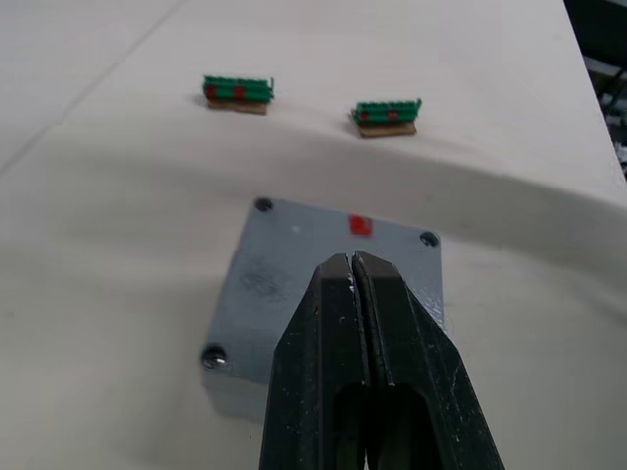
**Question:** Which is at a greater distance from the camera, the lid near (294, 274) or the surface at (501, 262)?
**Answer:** the surface at (501, 262)

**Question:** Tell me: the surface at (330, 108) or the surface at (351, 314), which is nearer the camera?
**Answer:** the surface at (351, 314)

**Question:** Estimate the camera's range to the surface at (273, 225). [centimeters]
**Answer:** about 14.1 cm

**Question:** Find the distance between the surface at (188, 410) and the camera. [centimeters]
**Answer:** about 14.5 cm

